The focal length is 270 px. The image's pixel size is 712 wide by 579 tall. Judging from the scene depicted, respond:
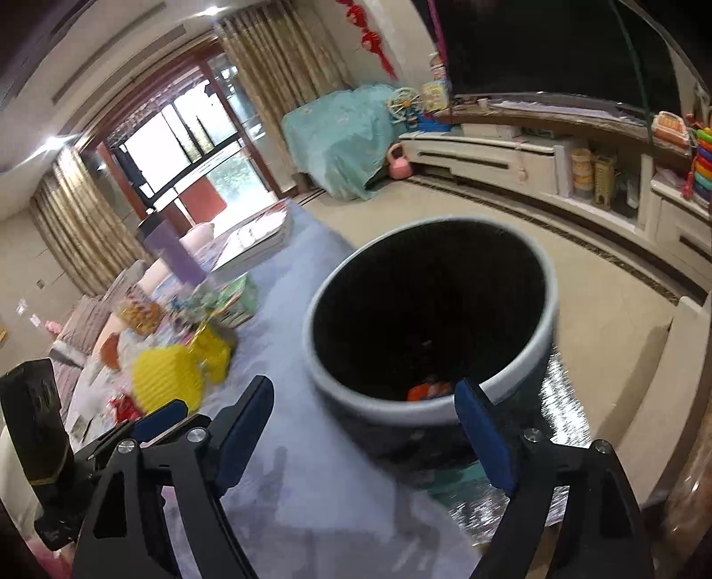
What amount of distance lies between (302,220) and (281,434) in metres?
0.392

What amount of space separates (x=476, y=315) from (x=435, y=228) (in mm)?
96

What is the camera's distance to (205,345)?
9.61 inches

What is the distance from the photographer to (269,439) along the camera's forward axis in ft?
0.580

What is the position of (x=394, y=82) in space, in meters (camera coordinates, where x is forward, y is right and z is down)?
(1.460, 0.240, -1.577)

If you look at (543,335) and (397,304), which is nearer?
(543,335)

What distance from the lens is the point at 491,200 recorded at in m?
1.086

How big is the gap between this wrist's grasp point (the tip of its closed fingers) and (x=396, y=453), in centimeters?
5.3

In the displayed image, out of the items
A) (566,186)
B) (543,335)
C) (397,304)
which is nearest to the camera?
(543,335)

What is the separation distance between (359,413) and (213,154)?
12.805 ft

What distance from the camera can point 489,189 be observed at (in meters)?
1.122

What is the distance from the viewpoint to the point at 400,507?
0.473 ft

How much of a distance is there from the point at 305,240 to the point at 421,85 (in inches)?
63.74

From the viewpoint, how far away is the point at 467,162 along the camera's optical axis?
1.109 metres

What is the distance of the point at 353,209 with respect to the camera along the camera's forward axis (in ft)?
5.345

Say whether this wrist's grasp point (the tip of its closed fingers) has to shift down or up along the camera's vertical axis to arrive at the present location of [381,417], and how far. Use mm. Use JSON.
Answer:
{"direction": "down", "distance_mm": 25}

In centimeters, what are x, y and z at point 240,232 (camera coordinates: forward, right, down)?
(50.6, -24.4, -14.6)

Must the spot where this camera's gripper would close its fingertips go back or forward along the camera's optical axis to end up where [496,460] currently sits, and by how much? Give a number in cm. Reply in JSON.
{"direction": "back", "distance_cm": 6.3}

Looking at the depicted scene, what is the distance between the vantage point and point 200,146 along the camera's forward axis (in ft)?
8.781

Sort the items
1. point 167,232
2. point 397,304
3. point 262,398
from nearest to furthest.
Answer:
point 262,398
point 397,304
point 167,232

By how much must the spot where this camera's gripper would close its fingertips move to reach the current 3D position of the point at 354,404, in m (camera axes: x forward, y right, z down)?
(0.019, -0.005, 0.021)

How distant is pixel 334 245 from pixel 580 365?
59.4cm

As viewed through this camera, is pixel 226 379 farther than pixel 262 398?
Yes

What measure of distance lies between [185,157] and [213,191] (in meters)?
0.665

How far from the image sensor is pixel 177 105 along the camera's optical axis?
2158 mm

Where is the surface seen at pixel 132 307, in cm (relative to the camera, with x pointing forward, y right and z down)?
(42.2, -47.5, 0.8)
